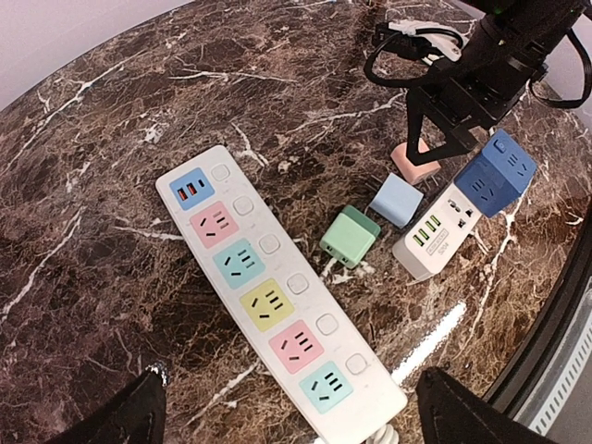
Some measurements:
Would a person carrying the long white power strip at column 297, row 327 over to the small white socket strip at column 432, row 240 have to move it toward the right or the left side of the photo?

right

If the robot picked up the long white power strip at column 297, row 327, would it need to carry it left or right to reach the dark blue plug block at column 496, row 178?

right

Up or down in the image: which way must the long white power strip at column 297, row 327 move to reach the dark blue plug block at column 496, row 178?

up

